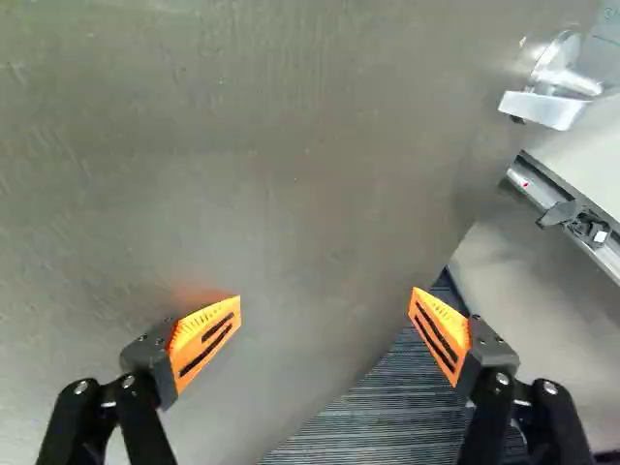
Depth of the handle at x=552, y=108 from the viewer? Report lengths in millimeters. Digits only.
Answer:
164
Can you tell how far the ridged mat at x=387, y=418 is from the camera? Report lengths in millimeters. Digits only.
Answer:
839
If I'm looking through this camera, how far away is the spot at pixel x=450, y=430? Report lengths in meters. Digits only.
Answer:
0.81
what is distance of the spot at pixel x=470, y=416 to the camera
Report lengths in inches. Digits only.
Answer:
33
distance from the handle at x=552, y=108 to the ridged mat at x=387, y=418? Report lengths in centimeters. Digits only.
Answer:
101
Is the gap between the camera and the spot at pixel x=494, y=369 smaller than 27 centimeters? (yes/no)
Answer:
Yes.
